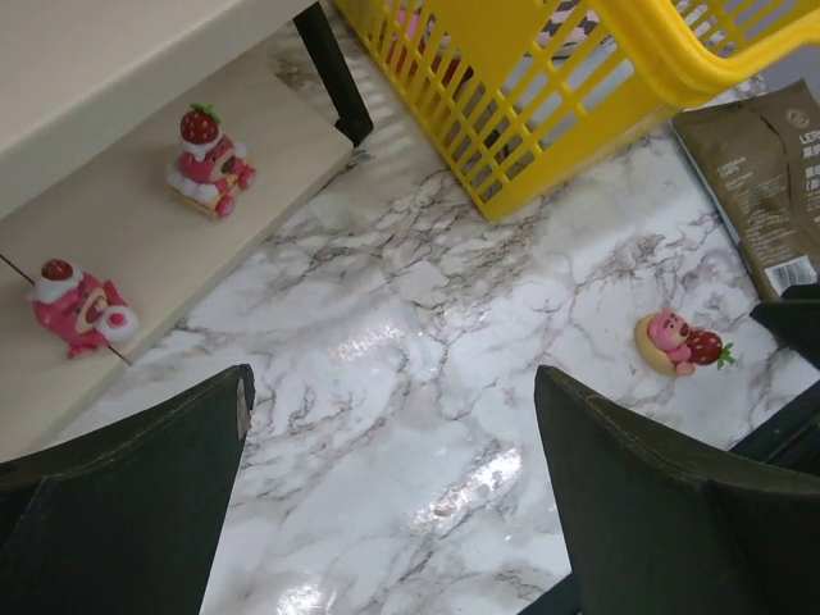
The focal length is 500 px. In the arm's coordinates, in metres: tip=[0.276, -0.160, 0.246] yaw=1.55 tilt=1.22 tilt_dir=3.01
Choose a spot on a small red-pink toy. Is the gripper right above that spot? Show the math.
Small red-pink toy: pixel (81, 308)
Where the gripper would land: (310, 439)
Error right in the picture ≈ -0.134 m
Error up in the picture ≈ 0.059 m
Picture right, in the arm's axes = (cos(yaw), sin(yaw)) = (cos(1.55), sin(1.55)) = (0.021, 1.000)
Picture up, in the arm's axes = (-sin(yaw), cos(yaw)) = (-1.000, 0.021)
Move = error right * picture right + error up * picture up = -0.134 * (0.021, 1.000) + 0.059 * (-1.000, 0.021) = (-0.062, -0.133) m
New position = tip + move = (0.276, -0.160) + (-0.062, -0.133) = (0.214, -0.293) m
Length of the move = sqrt((-0.062)^2 + (-0.133)^2) = 0.147 m
Lined up (within 0.02 m)? 0.147 >= 0.02, so no
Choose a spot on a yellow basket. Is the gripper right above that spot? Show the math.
Yellow basket: pixel (519, 118)
Where the gripper would land: (310, 439)
Error right in the picture ≈ 0.113 m
Error up in the picture ≈ 0.202 m
Picture right, in the arm's axes = (cos(yaw), sin(yaw)) = (cos(1.55), sin(1.55)) = (0.021, 1.000)
Picture up, in the arm's axes = (-sin(yaw), cos(yaw)) = (-1.000, 0.021)
Move = error right * picture right + error up * picture up = 0.113 * (0.021, 1.000) + 0.202 * (-1.000, 0.021) = (-0.200, 0.117) m
New position = tip + move = (0.276, -0.160) + (-0.200, 0.117) = (0.076, -0.043) m
Length of the move = sqrt((-0.200)^2 + 0.117^2) = 0.232 m
Lined up (within 0.02 m)? 0.232 >= 0.02, so no
